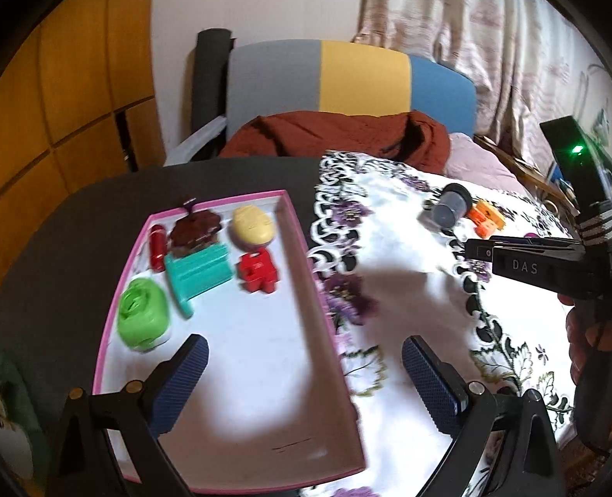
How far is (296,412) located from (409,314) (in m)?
0.133

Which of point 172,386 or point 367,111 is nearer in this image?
point 172,386

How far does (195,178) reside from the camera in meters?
0.405

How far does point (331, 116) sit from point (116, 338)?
0.861 m

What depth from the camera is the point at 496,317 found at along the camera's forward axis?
0.194m

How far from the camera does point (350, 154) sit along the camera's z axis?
0.467 meters

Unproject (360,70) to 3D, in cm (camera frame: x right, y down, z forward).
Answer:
(21.8, -72.5, 75.0)

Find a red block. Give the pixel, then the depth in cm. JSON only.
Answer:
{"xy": [257, 271], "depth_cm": 21.8}

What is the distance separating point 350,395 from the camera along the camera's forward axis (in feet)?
0.398

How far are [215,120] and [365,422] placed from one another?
103.9cm

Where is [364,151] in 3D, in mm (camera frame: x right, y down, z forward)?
(168, -284, 637)

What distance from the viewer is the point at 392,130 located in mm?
702

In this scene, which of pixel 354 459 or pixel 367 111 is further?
pixel 367 111

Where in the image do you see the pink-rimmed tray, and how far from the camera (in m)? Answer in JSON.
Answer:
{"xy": [302, 264], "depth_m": 0.221}

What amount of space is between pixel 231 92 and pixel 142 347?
0.999 m

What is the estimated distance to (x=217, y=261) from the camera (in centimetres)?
20.5

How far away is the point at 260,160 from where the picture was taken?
454 mm

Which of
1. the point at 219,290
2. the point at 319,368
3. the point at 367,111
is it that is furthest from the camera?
the point at 367,111

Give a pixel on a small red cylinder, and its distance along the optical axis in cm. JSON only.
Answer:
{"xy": [156, 244], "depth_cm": 23.9}

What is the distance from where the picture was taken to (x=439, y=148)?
0.640 meters
